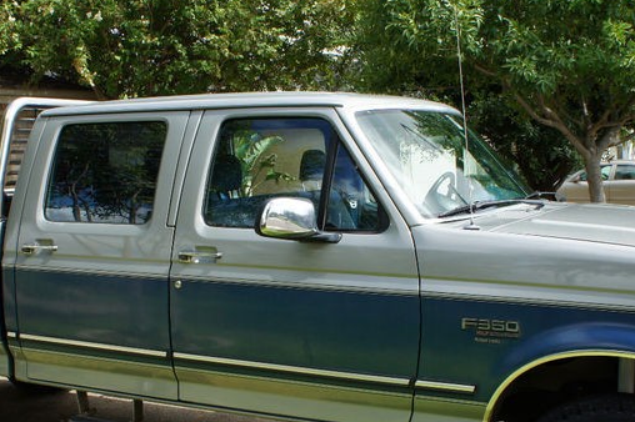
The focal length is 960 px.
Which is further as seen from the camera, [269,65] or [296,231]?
[269,65]

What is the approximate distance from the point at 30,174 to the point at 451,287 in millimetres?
2615

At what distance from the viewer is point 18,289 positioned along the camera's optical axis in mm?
5324

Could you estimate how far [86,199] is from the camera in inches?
208

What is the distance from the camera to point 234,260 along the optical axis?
468 centimetres

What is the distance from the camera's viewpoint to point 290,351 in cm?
452

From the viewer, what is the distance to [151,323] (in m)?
4.90

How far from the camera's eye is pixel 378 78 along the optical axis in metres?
12.1

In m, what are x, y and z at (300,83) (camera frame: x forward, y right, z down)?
(14.35, -0.25, -1.87)

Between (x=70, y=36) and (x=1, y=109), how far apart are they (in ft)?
4.18

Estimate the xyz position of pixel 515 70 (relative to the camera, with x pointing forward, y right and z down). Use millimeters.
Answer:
(10140, 2043, -1443)

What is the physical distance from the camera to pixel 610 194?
2489 cm

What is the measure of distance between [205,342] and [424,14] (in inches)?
244

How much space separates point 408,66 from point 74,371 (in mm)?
7367

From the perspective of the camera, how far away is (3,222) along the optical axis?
18.0 feet

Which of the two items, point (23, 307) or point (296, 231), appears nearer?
point (296, 231)

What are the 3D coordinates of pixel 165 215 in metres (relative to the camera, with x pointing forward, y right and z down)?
(4.95, -0.78, 0.02)

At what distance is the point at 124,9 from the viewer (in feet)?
41.2

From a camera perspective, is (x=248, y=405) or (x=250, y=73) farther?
(x=250, y=73)

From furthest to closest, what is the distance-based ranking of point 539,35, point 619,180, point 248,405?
point 619,180 > point 539,35 > point 248,405

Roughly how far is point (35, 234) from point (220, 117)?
4.23ft

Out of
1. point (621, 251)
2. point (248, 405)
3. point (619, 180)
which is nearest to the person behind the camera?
point (621, 251)

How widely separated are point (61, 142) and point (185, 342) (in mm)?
1467
